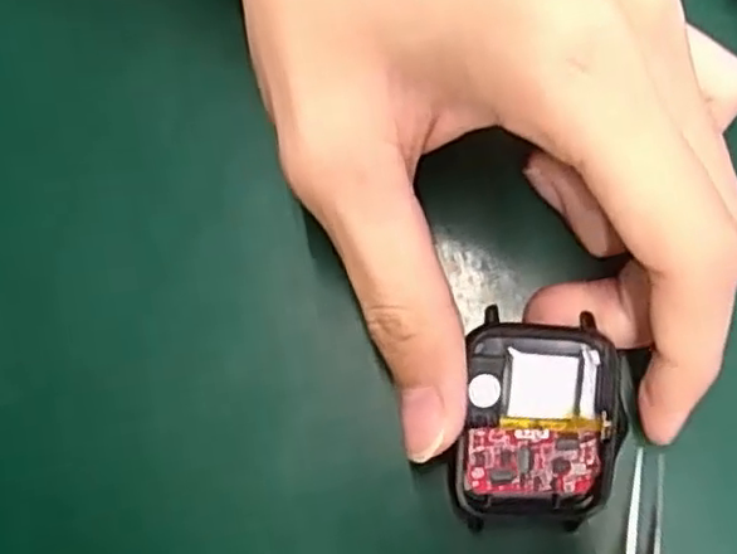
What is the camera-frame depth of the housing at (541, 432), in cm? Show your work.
Edges: (493, 307), (493, 518)
Actual span across the line of sight ≈ 4.8 cm
Apparent span = 518 - 307 = 211 px
Focal length ≈ 830 px
Distance = focal length × actual span / apparent span = 830 × 4.8 / 211 = 18.9 cm
